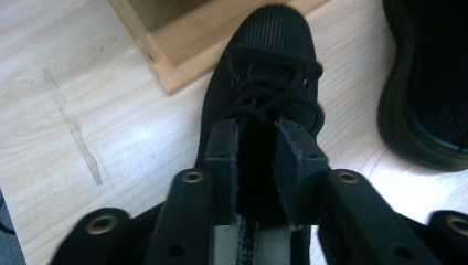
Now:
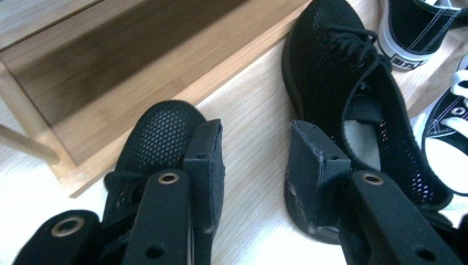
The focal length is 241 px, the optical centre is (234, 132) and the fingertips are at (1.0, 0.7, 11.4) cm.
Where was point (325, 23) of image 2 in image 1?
out of view
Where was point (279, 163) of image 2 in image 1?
[372, 90]
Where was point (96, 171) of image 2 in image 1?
[193, 73]
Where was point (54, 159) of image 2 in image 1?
[155, 58]
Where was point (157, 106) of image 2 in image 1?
[262, 10]
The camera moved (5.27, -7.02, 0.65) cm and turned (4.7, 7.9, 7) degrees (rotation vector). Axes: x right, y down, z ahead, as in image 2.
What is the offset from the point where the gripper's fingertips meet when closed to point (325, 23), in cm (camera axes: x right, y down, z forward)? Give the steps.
Match in image 1: out of view, so can't triangulate
Estimated depth ≈ 24.7 cm
Right of the camera = (x − centre x) × depth / focal length = (325 − 234) × 24.7 / 241 = 9.3 cm
Down from the camera = (y − centre y) × depth / focal length = (23 − 132) × 24.7 / 241 = -11.2 cm
Offset = (right, down, depth) − fingertips = (9.3, -11.2, 24.7) − (1.0, 0.7, 11.4) = (8.3, -11.9, 13.3) cm
Between the fingers? no
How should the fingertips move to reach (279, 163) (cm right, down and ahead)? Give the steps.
Match in image 1: (372, 90)
Lens distortion: small
With the camera's turn undone = (372, 90) rotated by (-4.7, -7.9, -7) degrees = (325, 99)
Disparity in y = 99 − 163 = -64 px
Pixels from centre = 99 − 132 = -33 px
Depth = (focal length × move down − pixels from centre × move ahead) / disparity = (241 × (-7.02) − (-33) × 0.65) / (-64) = (-1691.82 − (-21.45)) / (-64) = -1670.37 / (-64) = 26.1 cm
Right of the camera = (x − centre x) × depth / focal length = (279 − 234) × 26.1 / 241 = 4.9 cm
Down from the camera = (y − centre y) × depth / focal length = (163 − 132) × 26.1 / 241 = 3.4 cm
Offset = (right, down, depth) − fingertips = (4.9, 3.4, 26.1) − (1.0, 0.7, 11.4) = (3.9, 2.7, 14.7) cm
Between the fingers? no
